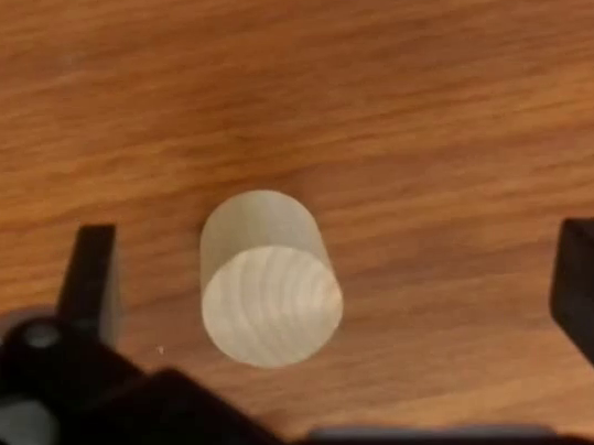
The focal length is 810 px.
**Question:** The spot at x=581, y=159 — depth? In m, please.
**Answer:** 0.197 m

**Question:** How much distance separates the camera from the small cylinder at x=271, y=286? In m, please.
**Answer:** 0.160 m

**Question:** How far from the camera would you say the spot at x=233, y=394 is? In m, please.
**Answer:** 0.211 m

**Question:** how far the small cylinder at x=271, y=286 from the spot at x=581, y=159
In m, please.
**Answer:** 0.084 m

